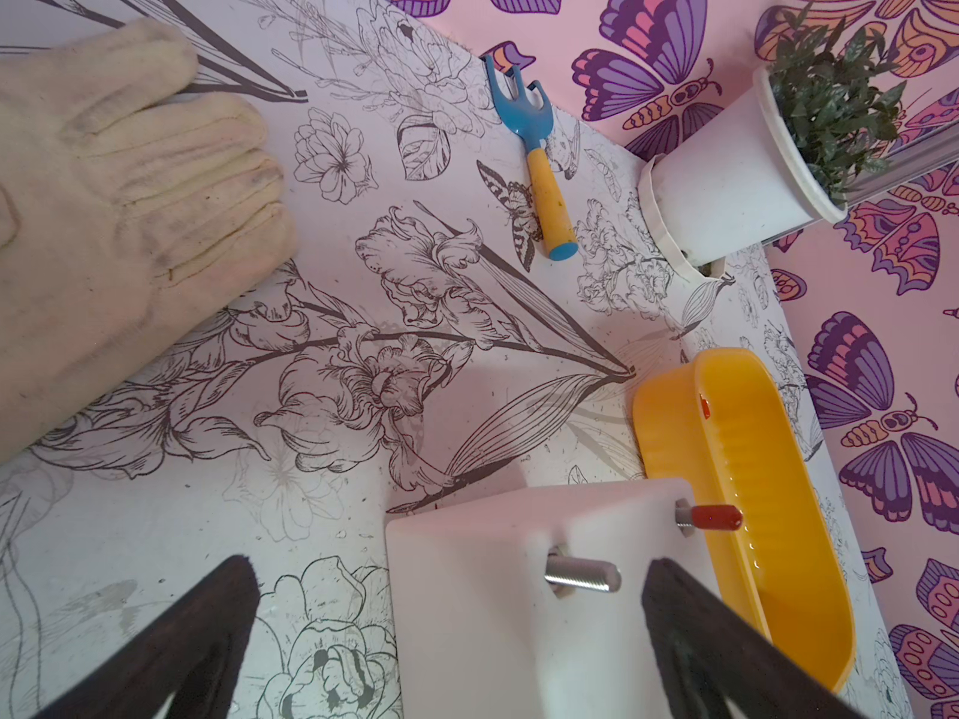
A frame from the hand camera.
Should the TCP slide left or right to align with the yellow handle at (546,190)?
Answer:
Right
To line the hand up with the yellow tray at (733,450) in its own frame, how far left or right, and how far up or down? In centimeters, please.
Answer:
Right: 28.8 cm / down: 18.2 cm
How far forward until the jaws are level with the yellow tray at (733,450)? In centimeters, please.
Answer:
26.3 cm
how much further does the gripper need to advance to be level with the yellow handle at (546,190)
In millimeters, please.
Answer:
315 mm
